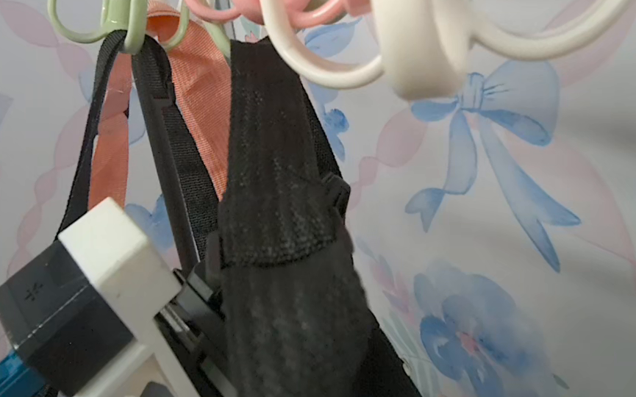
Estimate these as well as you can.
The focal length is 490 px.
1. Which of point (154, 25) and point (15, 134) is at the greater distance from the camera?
Point (15, 134)
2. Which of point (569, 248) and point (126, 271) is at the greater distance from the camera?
Point (569, 248)
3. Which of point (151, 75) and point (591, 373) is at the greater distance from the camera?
Point (591, 373)
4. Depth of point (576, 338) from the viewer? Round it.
0.40 m
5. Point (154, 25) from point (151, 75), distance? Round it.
0.03 m
